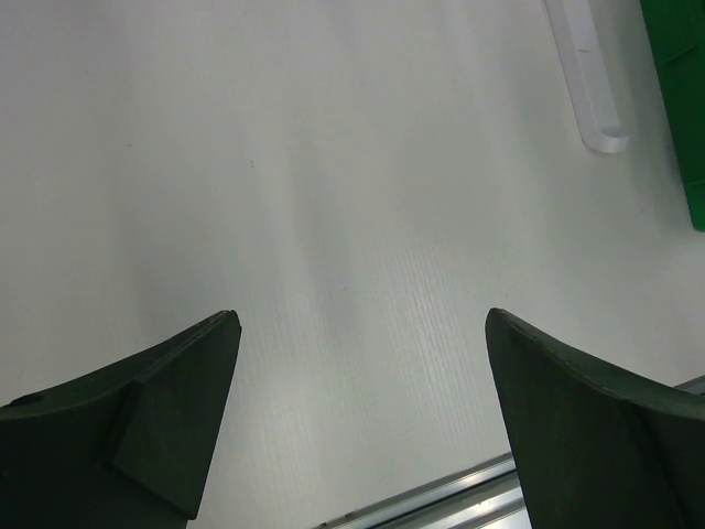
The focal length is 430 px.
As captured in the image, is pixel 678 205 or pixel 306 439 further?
pixel 678 205

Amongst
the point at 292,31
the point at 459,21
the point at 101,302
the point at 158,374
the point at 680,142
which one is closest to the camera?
the point at 158,374

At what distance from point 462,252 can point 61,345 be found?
30.4cm

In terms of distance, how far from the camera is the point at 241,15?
1.097ft

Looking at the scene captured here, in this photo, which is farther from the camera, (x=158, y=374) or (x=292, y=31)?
(x=292, y=31)

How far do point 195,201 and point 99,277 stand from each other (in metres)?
0.083

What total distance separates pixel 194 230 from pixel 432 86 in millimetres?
232

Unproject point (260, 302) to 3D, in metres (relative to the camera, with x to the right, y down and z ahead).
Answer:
(-0.072, 0.028, 0.319)

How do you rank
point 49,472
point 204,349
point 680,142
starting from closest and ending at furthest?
point 49,472 < point 204,349 < point 680,142

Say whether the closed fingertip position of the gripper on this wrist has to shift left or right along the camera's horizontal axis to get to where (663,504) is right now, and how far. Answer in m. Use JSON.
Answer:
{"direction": "right", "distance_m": 0.044}

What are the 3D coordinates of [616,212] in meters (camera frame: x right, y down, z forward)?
(0.248, -0.051, 0.410)

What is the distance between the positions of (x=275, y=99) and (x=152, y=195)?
11.8 cm

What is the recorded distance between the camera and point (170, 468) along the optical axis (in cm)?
9.8

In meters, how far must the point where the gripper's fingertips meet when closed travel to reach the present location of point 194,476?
0.068

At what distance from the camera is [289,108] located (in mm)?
337

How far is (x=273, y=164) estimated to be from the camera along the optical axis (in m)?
0.330

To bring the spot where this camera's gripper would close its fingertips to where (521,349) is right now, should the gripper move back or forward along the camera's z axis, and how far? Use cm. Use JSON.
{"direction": "back", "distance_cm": 3.2}

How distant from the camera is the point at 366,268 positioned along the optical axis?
34.2 centimetres

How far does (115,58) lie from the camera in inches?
12.12

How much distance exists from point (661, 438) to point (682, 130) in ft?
1.588

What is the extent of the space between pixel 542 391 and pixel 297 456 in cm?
25.7

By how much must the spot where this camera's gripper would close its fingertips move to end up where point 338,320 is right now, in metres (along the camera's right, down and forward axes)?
(-0.016, 0.023, 0.183)

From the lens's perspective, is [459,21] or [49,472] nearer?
[49,472]

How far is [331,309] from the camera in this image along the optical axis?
13.07 inches

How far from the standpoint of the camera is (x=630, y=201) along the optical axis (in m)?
0.416

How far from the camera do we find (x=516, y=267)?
37.6 centimetres

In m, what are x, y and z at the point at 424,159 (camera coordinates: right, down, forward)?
(0.056, -0.089, 0.363)
